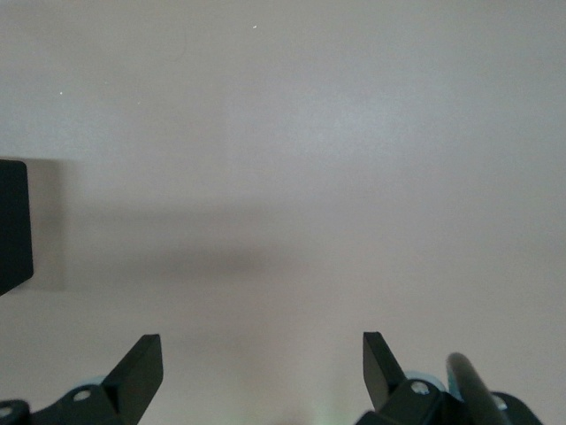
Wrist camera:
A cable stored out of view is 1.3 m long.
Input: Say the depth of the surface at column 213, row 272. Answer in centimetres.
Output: 64.9 cm or so.
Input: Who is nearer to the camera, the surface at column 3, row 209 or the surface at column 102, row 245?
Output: the surface at column 3, row 209
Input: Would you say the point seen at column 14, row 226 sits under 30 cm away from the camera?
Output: nope
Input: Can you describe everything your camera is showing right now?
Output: Most of the view is a plain, pale grey surface with soft shadows and a faint sheen. Two black gripper fingers with metal screws reach in from the bottom, at the left and right. A dark, rounded-cornered object is partly visible at the left edge.
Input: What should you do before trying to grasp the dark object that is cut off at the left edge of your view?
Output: Move the camera to see it fully.
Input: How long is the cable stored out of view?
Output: 1.3 m
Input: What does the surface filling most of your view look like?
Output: Smooth, plain and pale grey.
